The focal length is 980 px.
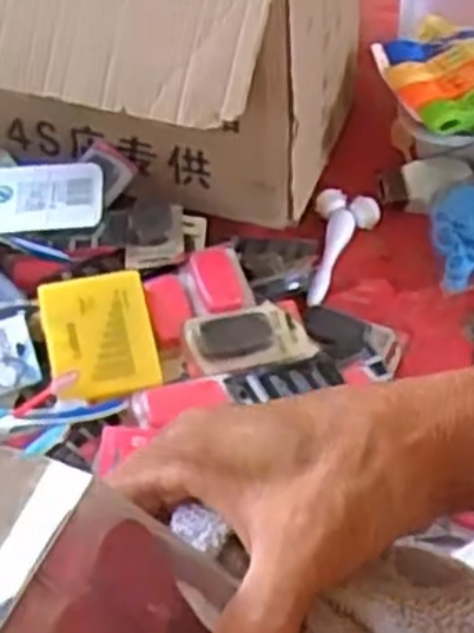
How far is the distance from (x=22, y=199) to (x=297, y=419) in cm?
66.5

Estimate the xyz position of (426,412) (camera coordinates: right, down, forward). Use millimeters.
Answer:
(58, 29, 297)

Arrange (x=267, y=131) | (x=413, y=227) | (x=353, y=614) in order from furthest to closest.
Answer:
(x=413, y=227) → (x=267, y=131) → (x=353, y=614)

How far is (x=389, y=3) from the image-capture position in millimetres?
1225

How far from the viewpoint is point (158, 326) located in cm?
86.4

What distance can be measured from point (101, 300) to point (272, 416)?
56.8 centimetres

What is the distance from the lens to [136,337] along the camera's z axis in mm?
843

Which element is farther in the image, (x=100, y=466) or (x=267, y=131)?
(x=267, y=131)

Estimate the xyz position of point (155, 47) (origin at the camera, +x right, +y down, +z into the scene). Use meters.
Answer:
(-0.069, -0.226, 0.817)

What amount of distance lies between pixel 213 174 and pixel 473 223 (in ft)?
0.86

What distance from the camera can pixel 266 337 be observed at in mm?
860

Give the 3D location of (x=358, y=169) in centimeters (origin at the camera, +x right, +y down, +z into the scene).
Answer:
(13.6, -16.5, 108.5)

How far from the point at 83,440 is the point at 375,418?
1.755ft

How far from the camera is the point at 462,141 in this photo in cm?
99.5

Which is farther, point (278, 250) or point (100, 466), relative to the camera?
point (278, 250)

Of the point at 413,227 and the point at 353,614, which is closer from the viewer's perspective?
the point at 353,614

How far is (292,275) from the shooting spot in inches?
37.07

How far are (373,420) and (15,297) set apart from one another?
0.64 metres

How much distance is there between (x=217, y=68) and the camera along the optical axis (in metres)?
0.80

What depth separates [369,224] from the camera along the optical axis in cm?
101.4

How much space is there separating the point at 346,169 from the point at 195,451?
32.12 inches

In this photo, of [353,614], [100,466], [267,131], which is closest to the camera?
[353,614]

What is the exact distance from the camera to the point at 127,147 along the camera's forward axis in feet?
3.25
